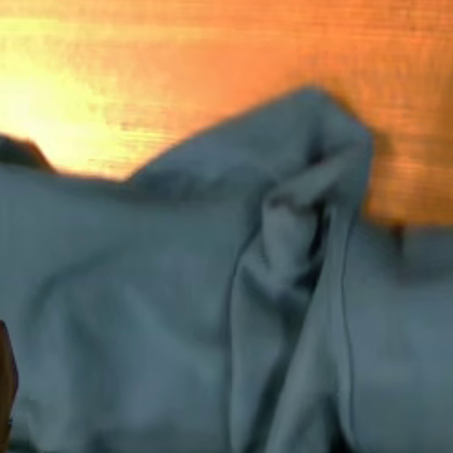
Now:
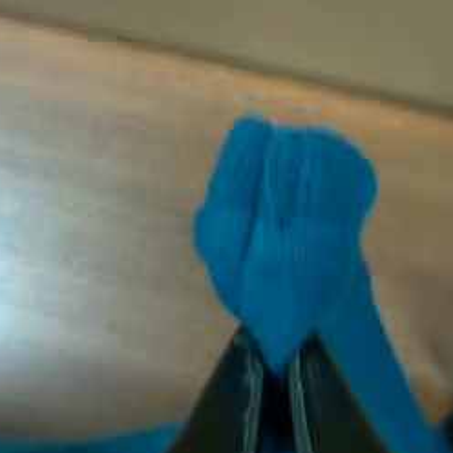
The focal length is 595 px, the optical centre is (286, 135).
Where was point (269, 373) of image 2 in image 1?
on the gripper
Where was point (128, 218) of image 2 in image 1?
out of view
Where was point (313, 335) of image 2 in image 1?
on the gripper
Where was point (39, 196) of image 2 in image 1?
out of view
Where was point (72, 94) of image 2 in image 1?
out of view
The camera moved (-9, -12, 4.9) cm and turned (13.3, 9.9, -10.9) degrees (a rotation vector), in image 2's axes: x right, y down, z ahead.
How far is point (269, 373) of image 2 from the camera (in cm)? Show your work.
Match in image 1: it moves with the camera, so can't triangulate
Depth by eye ≈ 8.0 cm
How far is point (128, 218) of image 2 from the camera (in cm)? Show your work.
Match in image 1: out of view, so can't triangulate
Depth by eye ≈ 32.6 cm
